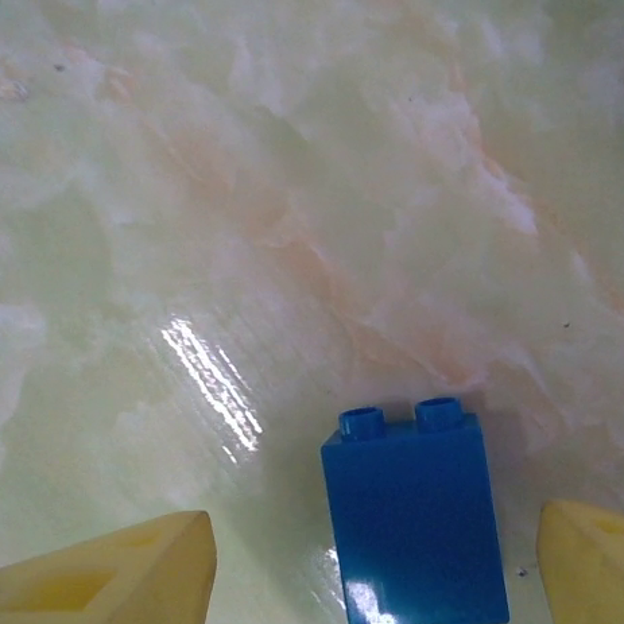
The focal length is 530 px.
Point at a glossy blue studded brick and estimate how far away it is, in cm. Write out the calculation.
Position in the image: (410, 502)
Edges: (334, 531), (493, 506)
Span in the image = √((493 − 334)² + (531 − 506)²) = 161 px
Physical span ≈ 3.1 cm
Distance from the camera = focal length × physical span / span in the image = 530 × 3.1 / 161 = 10.2 cm
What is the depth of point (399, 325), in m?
0.12
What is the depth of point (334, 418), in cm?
11.8
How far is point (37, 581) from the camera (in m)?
0.07
